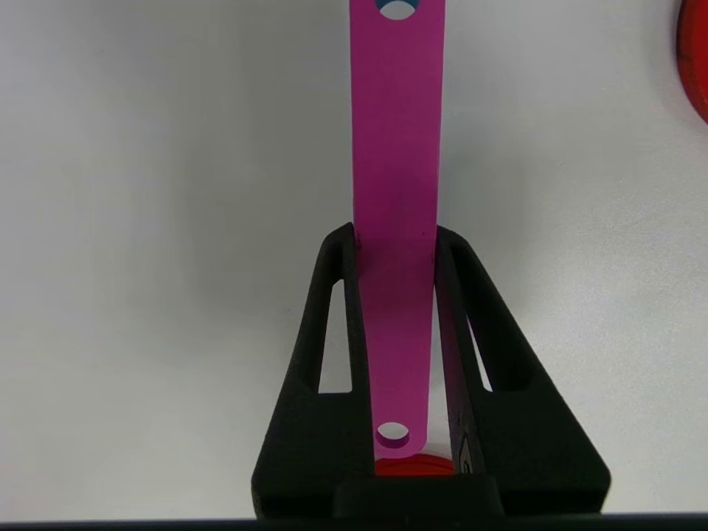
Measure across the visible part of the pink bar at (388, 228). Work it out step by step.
Real span ~ 1.9 cm
Edge pixels: (355, 228), (436, 228)
Span in the image = 436 - 355 = 81 px
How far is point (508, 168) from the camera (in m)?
0.14
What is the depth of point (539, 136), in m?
0.14
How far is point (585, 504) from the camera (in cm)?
6.5
